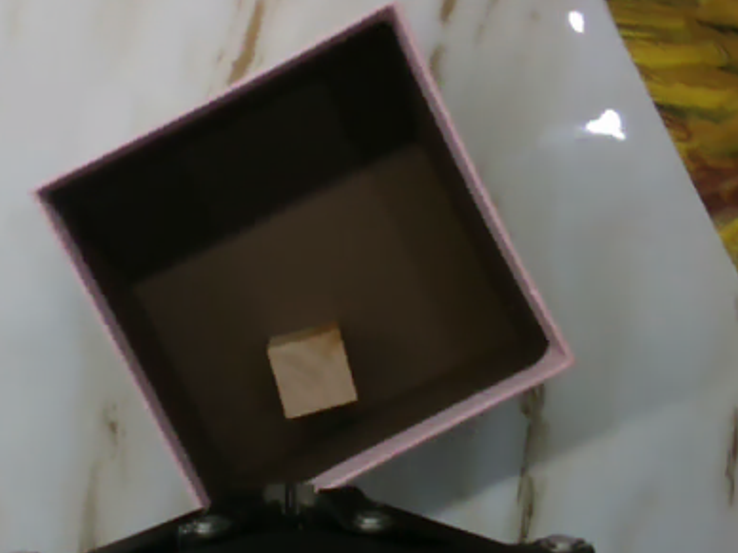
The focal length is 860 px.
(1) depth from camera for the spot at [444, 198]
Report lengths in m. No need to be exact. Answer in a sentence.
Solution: The estimated depth of the spot at [444, 198] from the camera is 0.37 metres.
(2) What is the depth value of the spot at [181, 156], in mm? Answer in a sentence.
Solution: Seen from the camera, the spot at [181, 156] lies at a depth of 362 millimetres.
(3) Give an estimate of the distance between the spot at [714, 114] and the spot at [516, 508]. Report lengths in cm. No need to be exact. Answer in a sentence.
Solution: Taking depth into account, the spot at [714, 114] and the spot at [516, 508] are 19 centimetres apart.
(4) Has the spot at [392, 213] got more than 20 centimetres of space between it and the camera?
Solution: Yes
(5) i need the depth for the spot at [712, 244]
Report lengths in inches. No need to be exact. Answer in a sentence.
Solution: Looking through the camera, the spot at [712, 244] is about 15 inches away.
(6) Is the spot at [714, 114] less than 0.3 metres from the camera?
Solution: No
